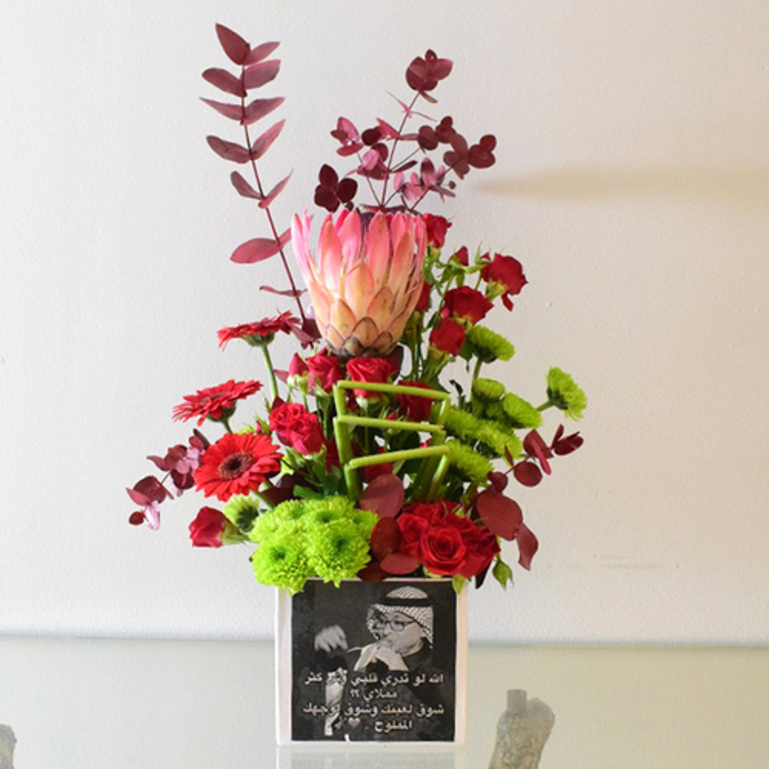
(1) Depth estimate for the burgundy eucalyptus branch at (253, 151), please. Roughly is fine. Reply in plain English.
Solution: Looks like 1192 mm.
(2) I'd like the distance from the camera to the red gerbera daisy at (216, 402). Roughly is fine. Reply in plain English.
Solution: Around 1096 mm.
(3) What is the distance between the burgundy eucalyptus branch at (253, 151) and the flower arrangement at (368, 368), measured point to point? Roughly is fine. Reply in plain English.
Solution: It's about 230 mm.
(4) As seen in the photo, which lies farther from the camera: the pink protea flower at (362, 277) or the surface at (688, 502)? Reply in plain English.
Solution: That would be the surface at (688, 502).
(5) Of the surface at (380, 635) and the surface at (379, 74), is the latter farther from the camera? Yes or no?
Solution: Yes
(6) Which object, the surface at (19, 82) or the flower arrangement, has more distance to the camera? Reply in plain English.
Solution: The surface at (19, 82) is farther.
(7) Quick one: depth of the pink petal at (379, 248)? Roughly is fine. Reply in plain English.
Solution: Its depth is about 1078 mm.
